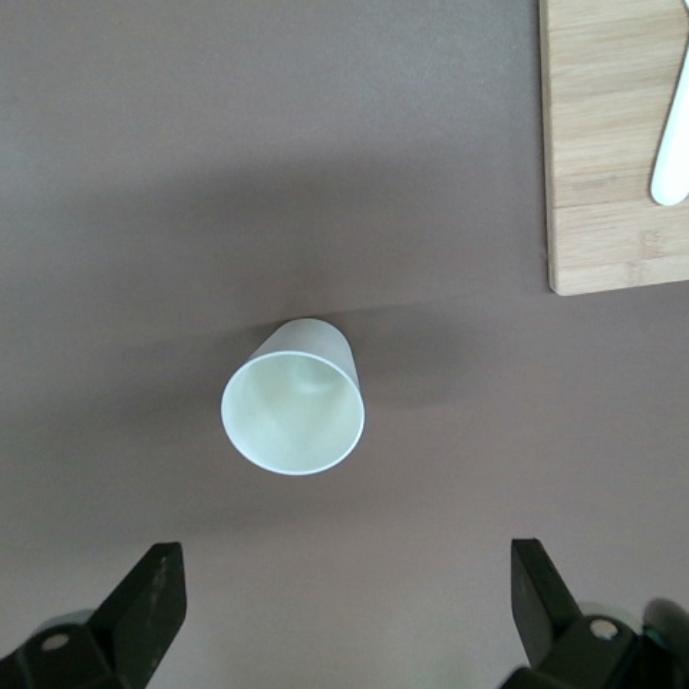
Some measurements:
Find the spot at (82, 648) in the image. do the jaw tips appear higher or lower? In the image, the jaw tips appear higher than the spot at (82, 648).
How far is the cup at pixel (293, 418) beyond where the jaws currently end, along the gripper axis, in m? About 0.184 metres, forward only.
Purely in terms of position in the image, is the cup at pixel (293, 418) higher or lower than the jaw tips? In the image, the cup at pixel (293, 418) appears higher than the jaw tips.
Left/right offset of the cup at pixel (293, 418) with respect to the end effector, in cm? 4.3 centimetres left to line up with the cup at pixel (293, 418).
